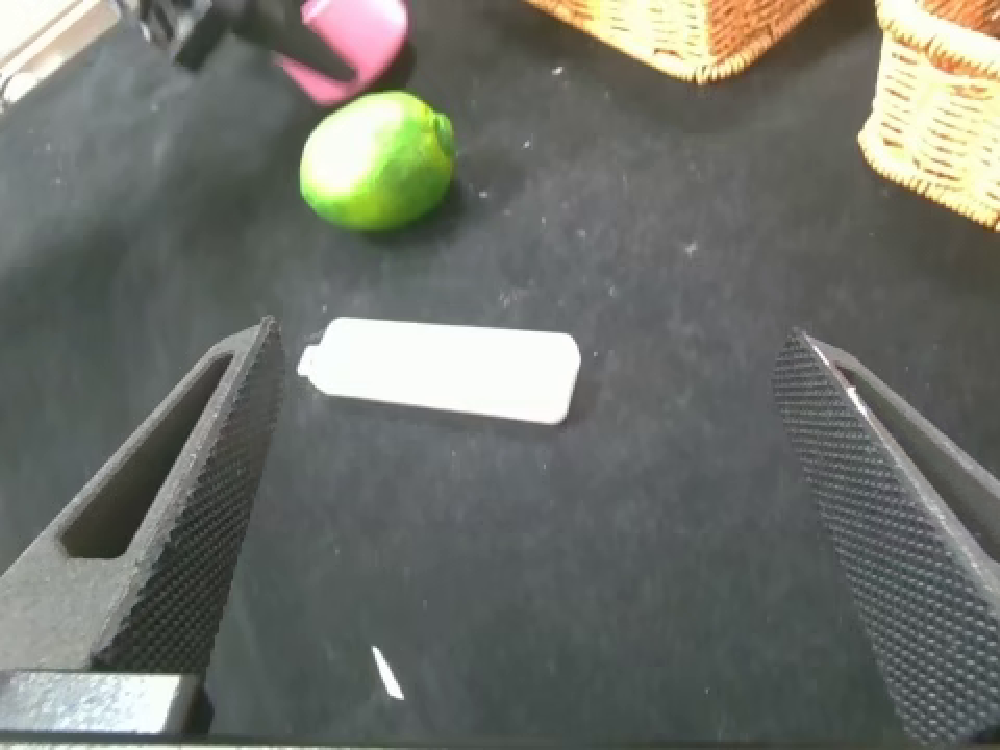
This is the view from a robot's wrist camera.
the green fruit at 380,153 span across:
2.9 in.
